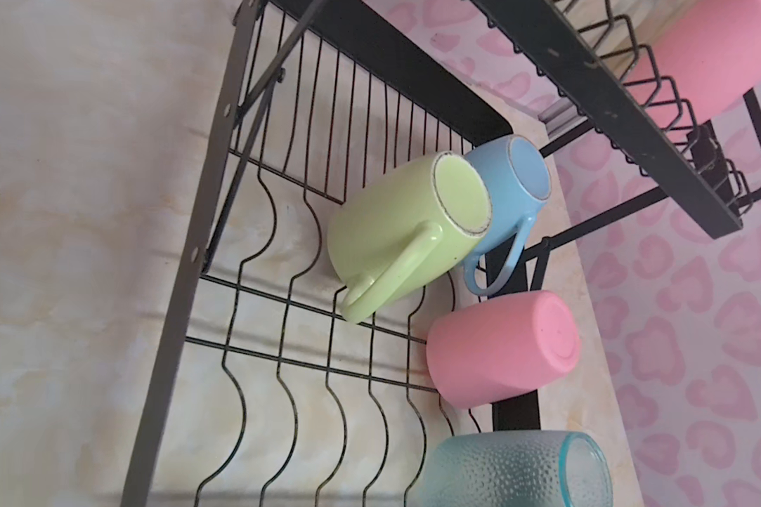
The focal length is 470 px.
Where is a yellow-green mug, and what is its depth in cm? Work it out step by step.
Location: (406, 228)
Edge pixels: (335, 269), (484, 184)
Apparent span = sqrt((484 - 335)^2 + (269 - 184)^2) = 172 px
Physical span: about 12.1 cm
Depth = focal length * physical span / apparent span = 470 * 12.1 / 172 = 33.1 cm
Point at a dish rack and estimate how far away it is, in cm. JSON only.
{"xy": [308, 389], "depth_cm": 31.7}
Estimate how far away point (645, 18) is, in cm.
25.6
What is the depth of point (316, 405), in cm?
31.8
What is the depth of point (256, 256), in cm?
31.9
